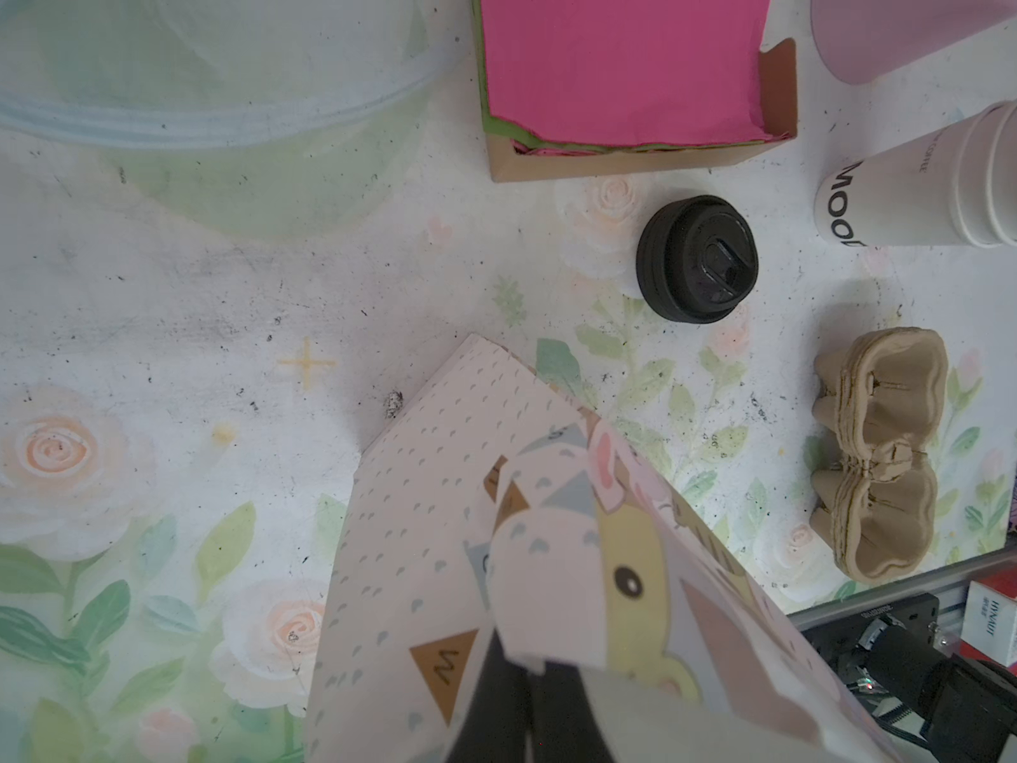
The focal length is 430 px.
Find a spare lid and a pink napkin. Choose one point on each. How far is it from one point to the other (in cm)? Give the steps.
Spare lid: at (697, 261), depth ≈ 31.0 cm
Pink napkin: at (622, 72), depth ≈ 26.9 cm
Offset in the image plane ≈ 11.9 cm
Depth offset = 31.0 - 26.9 = 4.1 cm
Straight-line distance = √(offset in the image plane² + depth offset²) = √(11.9² + 4.1²) = 12.6 cm
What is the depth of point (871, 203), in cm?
33.7
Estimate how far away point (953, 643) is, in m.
0.55
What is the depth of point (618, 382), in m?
0.35
